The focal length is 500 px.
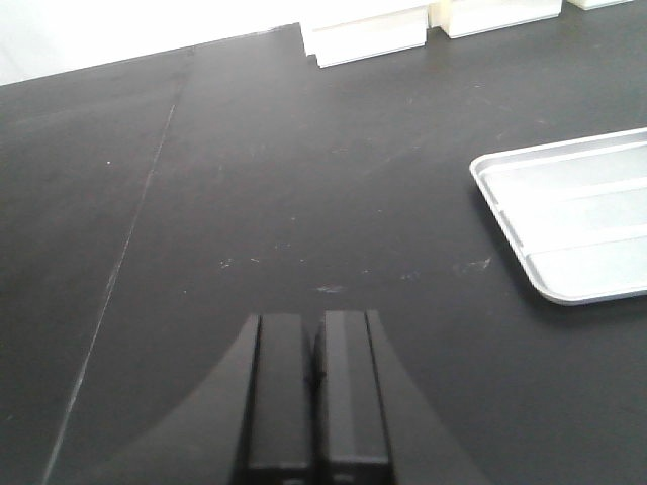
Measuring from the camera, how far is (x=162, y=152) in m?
0.505

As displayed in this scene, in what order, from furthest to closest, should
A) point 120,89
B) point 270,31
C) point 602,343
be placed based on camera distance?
point 270,31
point 120,89
point 602,343

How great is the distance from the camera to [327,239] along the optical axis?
347 millimetres

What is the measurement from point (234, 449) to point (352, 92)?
495 mm

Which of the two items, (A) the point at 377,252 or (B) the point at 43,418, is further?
(A) the point at 377,252

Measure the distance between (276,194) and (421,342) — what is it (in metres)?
0.185

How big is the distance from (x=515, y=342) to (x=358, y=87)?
0.353 metres

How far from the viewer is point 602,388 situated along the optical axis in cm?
22.8

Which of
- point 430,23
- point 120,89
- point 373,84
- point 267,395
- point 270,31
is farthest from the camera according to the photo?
point 270,31

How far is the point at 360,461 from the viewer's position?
0.071m

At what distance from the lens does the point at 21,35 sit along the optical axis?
75.1cm

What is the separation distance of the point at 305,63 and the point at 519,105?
11.13 inches

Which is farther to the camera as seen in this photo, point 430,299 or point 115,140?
point 115,140

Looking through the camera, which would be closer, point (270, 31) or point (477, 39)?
point (477, 39)

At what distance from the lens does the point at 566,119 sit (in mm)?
407

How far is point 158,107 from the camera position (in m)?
0.604

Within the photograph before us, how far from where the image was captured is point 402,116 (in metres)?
0.466

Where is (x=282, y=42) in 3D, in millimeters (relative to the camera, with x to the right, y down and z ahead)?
(-43, -251, 701)

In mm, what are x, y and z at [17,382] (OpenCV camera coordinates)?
(-176, 95, 298)

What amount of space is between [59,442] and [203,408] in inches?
9.13

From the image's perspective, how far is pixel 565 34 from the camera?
0.545 m

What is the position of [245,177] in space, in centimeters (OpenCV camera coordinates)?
(-6.0, -3.9, 43.4)

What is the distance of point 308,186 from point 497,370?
0.210m
